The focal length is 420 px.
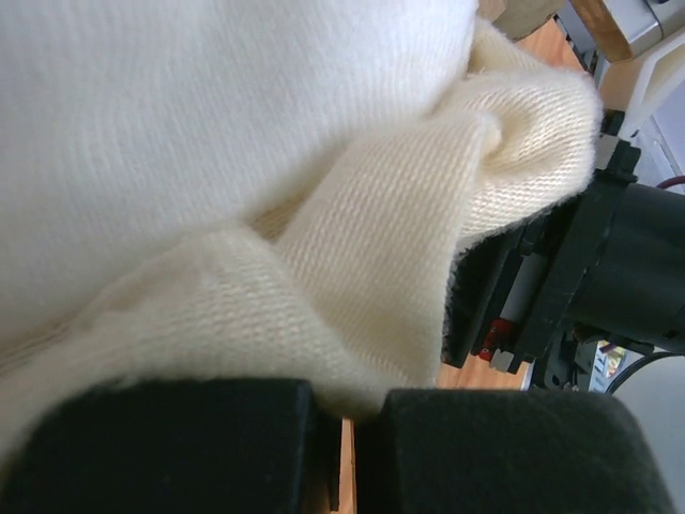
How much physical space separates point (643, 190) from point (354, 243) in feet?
0.418

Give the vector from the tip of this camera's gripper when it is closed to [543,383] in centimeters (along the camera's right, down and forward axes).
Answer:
(15.1, 7.6, 17.1)

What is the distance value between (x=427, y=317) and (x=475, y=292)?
88 mm

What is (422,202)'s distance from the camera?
0.069 m

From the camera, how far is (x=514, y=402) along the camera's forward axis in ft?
0.111

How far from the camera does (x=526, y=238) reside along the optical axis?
13.8 centimetres

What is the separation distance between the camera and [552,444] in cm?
3.2

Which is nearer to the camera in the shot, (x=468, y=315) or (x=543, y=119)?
(x=543, y=119)

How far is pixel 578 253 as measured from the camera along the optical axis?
13.2 centimetres

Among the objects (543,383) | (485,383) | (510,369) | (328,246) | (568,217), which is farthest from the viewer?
(543,383)

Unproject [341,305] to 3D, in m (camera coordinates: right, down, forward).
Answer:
(-0.001, 0.007, 0.069)

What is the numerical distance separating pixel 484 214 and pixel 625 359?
1.411 feet

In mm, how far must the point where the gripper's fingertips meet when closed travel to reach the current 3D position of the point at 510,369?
64

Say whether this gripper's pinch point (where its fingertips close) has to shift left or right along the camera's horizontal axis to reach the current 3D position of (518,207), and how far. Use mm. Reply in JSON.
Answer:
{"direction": "right", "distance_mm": 32}

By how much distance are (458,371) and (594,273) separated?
149mm

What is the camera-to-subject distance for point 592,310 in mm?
146

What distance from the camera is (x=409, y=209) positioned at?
6.9cm

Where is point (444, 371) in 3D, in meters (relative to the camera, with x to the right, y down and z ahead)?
(0.060, 0.069, 0.263)

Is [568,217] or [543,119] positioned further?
[568,217]

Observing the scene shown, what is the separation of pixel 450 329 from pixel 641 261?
67mm

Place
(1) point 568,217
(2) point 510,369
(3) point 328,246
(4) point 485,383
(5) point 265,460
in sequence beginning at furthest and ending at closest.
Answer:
(4) point 485,383 > (2) point 510,369 > (1) point 568,217 > (3) point 328,246 > (5) point 265,460

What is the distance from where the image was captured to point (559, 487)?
30 millimetres

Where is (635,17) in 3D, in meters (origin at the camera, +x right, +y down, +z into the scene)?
(0.087, -0.074, 0.125)

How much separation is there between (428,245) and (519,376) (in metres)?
0.285

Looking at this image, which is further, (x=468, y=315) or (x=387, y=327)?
(x=468, y=315)

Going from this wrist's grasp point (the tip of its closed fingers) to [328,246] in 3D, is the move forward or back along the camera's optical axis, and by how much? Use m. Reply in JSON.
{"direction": "back", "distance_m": 0.082}

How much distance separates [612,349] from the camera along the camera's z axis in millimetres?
404
